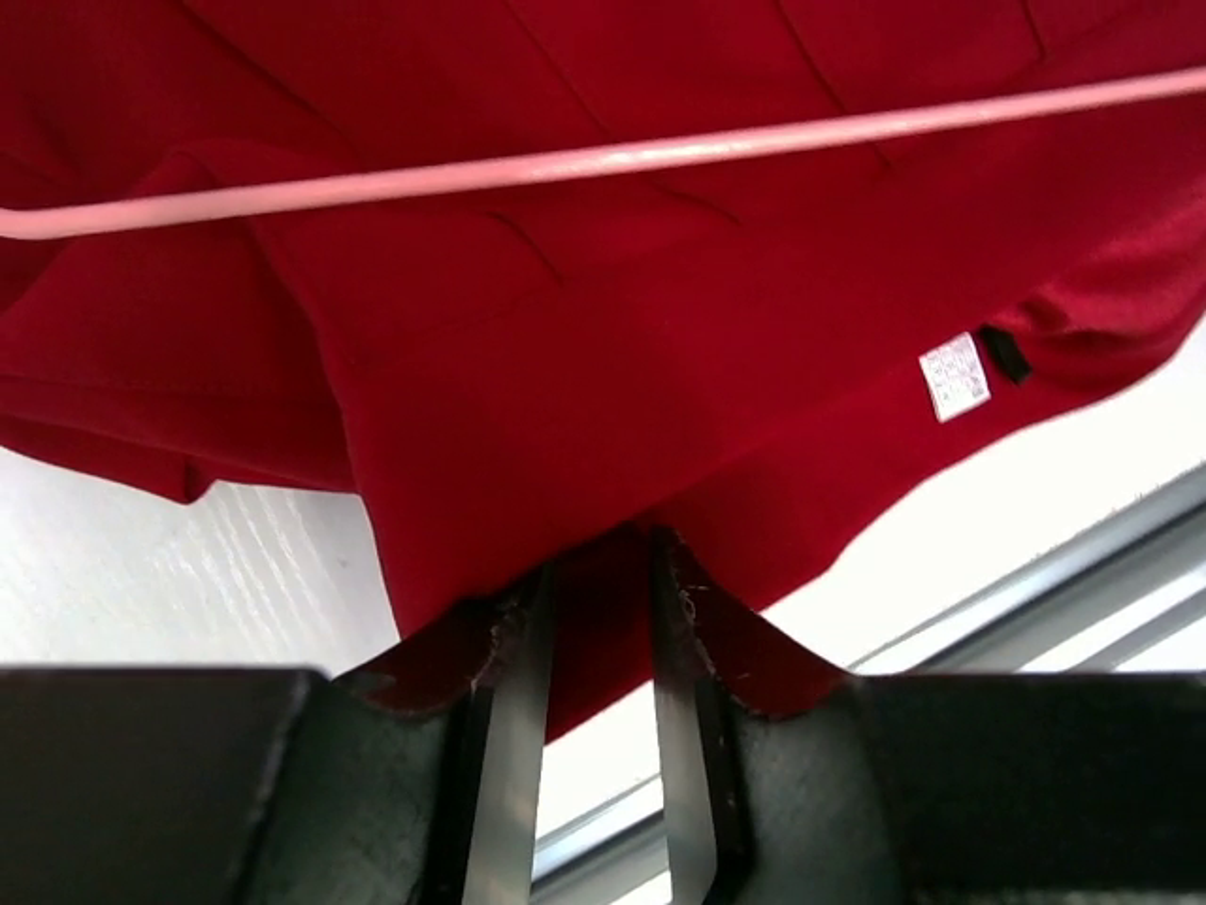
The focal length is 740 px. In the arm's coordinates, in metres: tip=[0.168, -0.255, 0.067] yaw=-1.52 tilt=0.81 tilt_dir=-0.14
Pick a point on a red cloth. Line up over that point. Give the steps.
Red cloth: at (541, 366)
Spot straight below the gripper: (600, 545)
Gap right in the picture ≈ -0.012 m
Gap up in the picture ≈ 0.036 m
Picture right, in the arm's axes = (cos(yaw), sin(yaw)) = (cos(-1.52), sin(-1.52)) = (0.051, -0.999)
Picture up, in the arm's axes = (-sin(yaw), cos(yaw)) = (0.999, 0.051)
Move = gap right × picture right + gap up × picture up = -0.012 × (0.051, -0.999) + 0.036 × (0.999, 0.051) = (0.035, 0.014) m
New position = tip + move = (0.168, -0.255) + (0.035, 0.014) = (0.203, -0.241) m
Distance to move = √(0.035² + 0.014²) = 0.038 m
Already lined up (within 0.02 m)? 0.038 ≥ 0.02, so no
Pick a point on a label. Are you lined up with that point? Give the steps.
Label: at (952, 368)
Spot straight below the gripper: (600, 545)
Gap right in the picture ≈ 0.103 m
Gap up in the picture ≈ 0.037 m
Picture right, in the arm's axes = (cos(yaw), sin(yaw)) = (cos(-1.52), sin(-1.52)) = (0.051, -0.999)
Picture up, in the arm's axes = (-sin(yaw), cos(yaw)) = (0.999, 0.051)
Move = gap right × picture right + gap up × picture up = 0.103 × (0.051, -0.999) + 0.037 × (0.999, 0.051) = (0.042, -0.101) m
New position = tip + move = (0.168, -0.255) + (0.042, -0.101) = (0.210, -0.356) m
Distance to move = √(0.042² + (-0.101)²) = 0.109 m
Lined up (within 0.02 m)? 0.109 ≥ 0.02, so no
